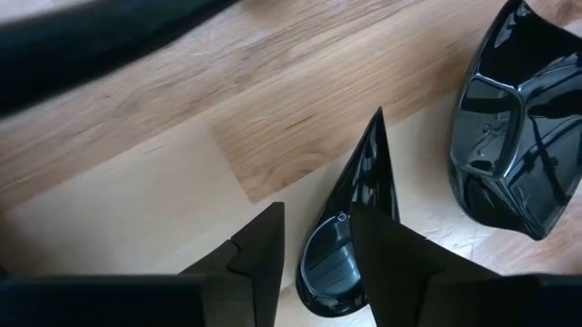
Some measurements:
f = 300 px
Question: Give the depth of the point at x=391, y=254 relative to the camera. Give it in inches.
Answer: It's 2.9 in away.

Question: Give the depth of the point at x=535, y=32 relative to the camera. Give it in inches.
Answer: I'd say 4.8 in.

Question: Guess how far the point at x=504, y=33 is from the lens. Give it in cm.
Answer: Around 12.4 cm.

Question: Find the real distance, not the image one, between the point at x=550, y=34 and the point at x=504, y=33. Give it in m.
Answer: Approximately 0.018 m.

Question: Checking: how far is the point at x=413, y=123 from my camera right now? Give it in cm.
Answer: It's about 14.2 cm away.

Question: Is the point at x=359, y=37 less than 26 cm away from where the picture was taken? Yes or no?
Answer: yes

